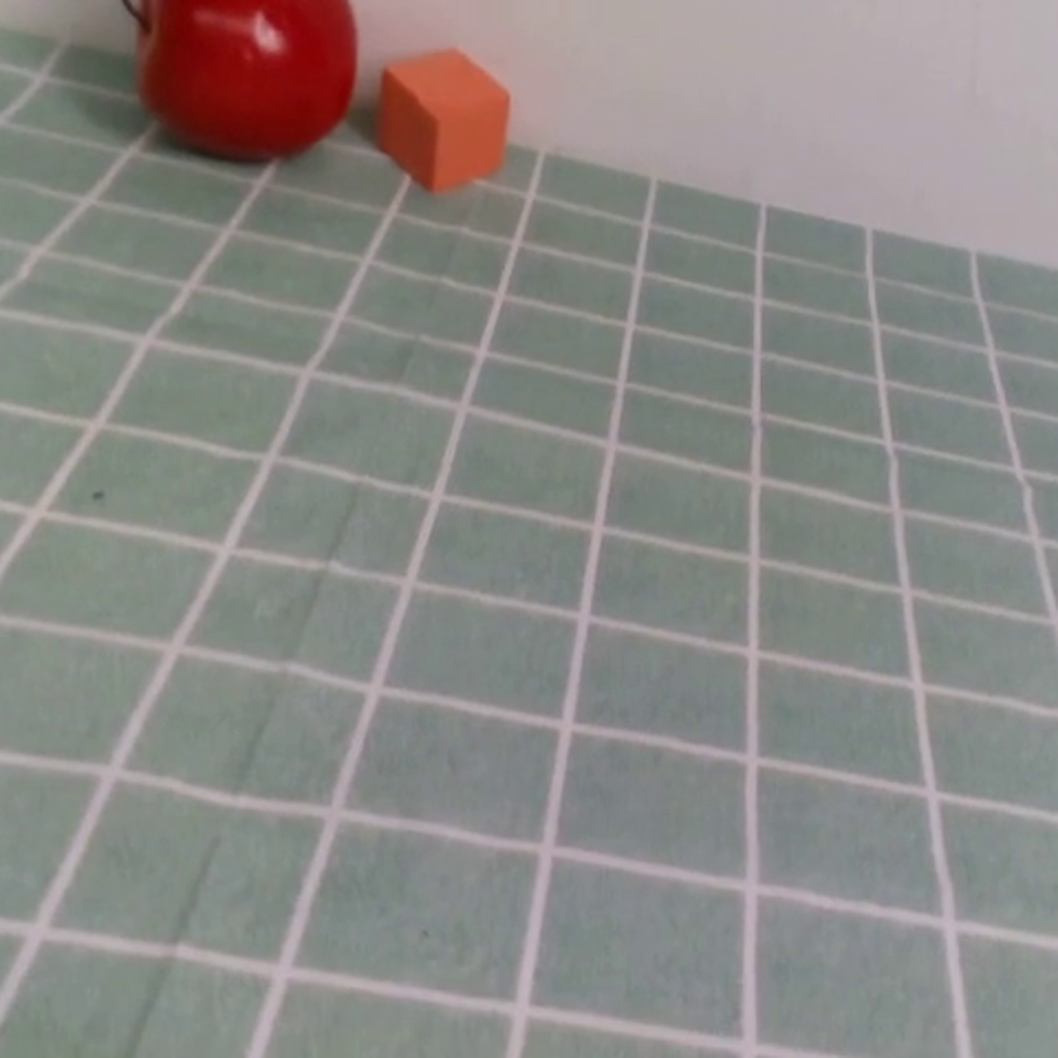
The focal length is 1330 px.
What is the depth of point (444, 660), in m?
0.347
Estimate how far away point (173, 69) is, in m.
0.470
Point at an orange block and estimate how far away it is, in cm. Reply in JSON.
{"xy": [444, 111], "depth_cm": 50.9}
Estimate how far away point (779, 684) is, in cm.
37.3
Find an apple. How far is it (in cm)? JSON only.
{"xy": [247, 78], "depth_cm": 47.1}
